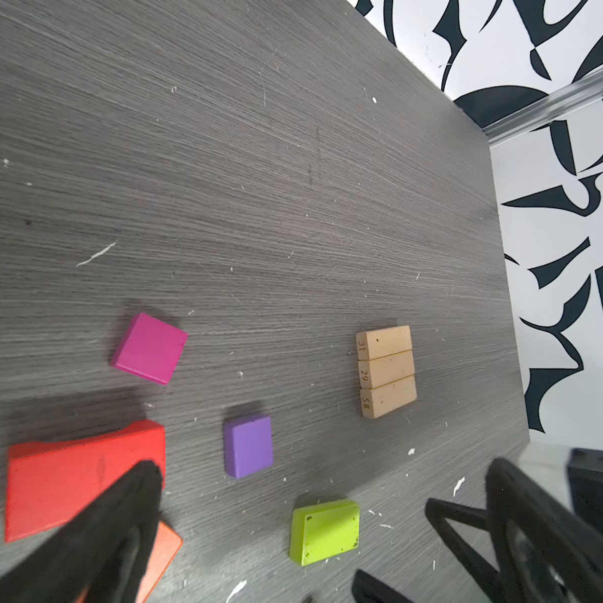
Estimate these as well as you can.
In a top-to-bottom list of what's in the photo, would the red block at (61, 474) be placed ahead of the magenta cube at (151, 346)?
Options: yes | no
no
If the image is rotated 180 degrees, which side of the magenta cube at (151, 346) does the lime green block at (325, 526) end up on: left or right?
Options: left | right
left
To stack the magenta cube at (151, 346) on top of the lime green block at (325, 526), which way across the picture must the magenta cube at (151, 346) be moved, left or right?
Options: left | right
right
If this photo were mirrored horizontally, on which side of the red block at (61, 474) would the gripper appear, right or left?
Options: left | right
left
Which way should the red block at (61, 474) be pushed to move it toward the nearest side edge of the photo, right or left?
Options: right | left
left
